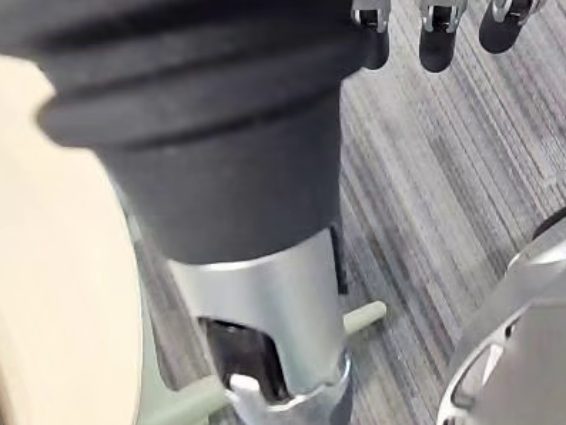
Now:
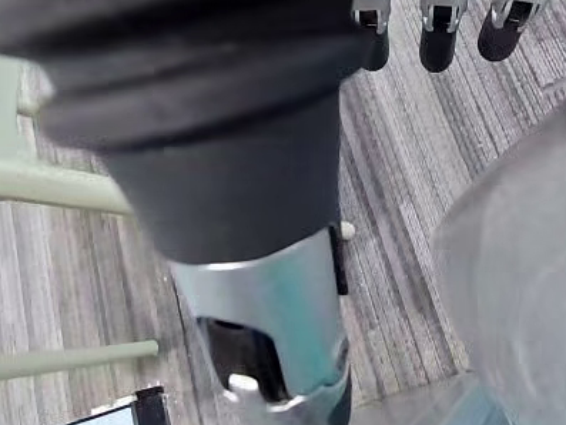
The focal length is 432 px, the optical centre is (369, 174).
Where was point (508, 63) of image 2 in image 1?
[513, 156]
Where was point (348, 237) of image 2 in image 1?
[382, 315]
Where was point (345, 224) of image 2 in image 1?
[378, 303]
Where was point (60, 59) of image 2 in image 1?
on the gripper
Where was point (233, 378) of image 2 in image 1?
on the gripper
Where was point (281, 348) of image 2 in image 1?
on the gripper
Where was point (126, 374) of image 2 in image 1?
out of view
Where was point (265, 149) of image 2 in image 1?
on the gripper
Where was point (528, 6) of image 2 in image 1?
on the gripper
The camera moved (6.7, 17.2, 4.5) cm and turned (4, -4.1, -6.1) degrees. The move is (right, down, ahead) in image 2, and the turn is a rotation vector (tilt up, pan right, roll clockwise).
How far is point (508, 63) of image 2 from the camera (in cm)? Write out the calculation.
Match in image 1: (513, 156)
Lens distortion: small
Corrected for the turn = (513, 156) rotated by (-4, 4.1, 6.1) degrees = (548, 204)
Disparity in y = 204 - 63 = 141 px
Pixels from centre = 204 - 174 = 30 px
Depth = (focal length * move down - pixels from centre * move ahead) / disparity = (432 * 17.2 - 30 * 4.5) / 141 = (7430.4 - 135) / 141 = 7295.4 / 141 = 51.7 cm
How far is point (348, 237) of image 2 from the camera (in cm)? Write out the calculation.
Match in image 1: (382, 315)
Lens distortion: small
Corrected for the turn = (382, 315) rotated by (-4, 4.1, 6.1) degrees = (397, 352)
Disparity in y = 352 - 237 = 115 px
Pixels from centre = 352 - 174 = 178 px
Depth = (focal length * move down - pixels from centre * move ahead) / disparity = (432 * 17.2 - 178 * 4.5) / 115 = (7430.4 - 801) / 115 = 6629.4 / 115 = 57.6 cm
